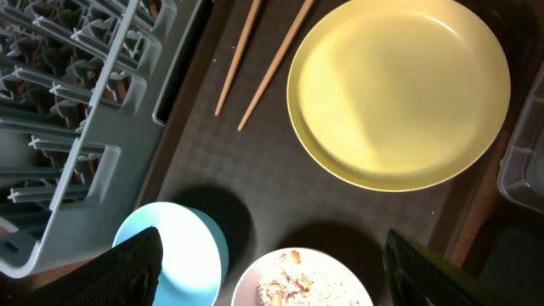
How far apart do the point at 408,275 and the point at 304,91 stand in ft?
0.735

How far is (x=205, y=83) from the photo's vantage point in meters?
0.313

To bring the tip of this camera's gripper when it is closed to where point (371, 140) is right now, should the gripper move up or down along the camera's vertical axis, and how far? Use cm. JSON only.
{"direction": "up", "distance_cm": 4.5}

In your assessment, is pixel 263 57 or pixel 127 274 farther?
pixel 263 57

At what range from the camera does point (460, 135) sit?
242 millimetres

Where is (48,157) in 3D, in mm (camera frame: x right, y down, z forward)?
(-279, 8, 345)

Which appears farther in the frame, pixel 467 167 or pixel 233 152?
pixel 233 152

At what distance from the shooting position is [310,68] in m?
0.280

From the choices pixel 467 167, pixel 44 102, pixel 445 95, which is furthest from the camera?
pixel 44 102

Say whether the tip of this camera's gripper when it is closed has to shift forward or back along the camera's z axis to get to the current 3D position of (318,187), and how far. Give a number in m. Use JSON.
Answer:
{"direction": "forward", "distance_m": 0.178}

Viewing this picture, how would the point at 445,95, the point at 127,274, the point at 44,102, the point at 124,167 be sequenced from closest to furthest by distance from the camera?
the point at 127,274 → the point at 445,95 → the point at 124,167 → the point at 44,102

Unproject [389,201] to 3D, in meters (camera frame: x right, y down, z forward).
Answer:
(0.112, 0.047, 0.256)

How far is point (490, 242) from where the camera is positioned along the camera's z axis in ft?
0.709

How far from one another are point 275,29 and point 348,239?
0.230 m

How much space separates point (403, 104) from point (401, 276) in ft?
0.697

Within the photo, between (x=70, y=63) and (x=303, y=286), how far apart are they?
0.388 metres

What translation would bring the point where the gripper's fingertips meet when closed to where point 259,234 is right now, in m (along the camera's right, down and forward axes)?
(-0.010, 0.050, 0.188)

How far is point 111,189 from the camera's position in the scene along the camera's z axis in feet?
0.907

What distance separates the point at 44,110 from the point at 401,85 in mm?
426

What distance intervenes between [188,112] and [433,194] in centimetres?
26.3

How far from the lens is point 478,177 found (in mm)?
239

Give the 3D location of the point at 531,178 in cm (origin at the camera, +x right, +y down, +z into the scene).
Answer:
(21.9, 2.2, 22.8)

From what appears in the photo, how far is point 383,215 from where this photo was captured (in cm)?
25.6

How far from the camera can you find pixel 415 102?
0.256 m

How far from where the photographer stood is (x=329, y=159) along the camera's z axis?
26.7 cm

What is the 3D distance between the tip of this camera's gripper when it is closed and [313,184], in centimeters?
18.5

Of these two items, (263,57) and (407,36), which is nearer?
(407,36)
